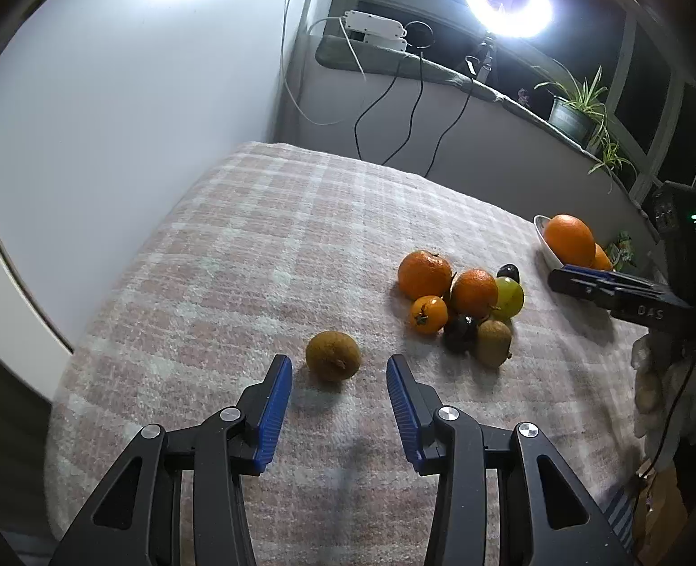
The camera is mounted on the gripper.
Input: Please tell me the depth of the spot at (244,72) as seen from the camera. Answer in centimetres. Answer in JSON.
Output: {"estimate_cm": 28.1}
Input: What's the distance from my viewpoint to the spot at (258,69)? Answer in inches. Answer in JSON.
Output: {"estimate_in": 12.6}
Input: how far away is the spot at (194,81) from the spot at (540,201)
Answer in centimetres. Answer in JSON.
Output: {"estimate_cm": 85.1}
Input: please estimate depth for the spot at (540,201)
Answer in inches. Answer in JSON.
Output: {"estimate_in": 25.3}
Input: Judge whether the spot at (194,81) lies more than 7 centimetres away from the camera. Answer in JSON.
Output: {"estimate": true}
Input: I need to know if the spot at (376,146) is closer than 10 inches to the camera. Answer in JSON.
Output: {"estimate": false}
